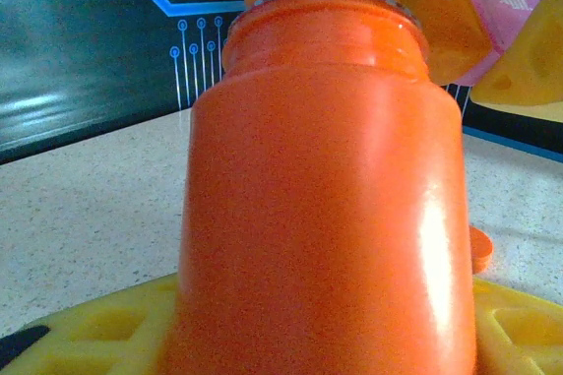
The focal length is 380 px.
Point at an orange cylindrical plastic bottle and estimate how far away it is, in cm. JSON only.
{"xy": [325, 264], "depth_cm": 5.0}
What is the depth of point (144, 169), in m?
0.44
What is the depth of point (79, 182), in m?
0.41
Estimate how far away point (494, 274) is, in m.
0.33
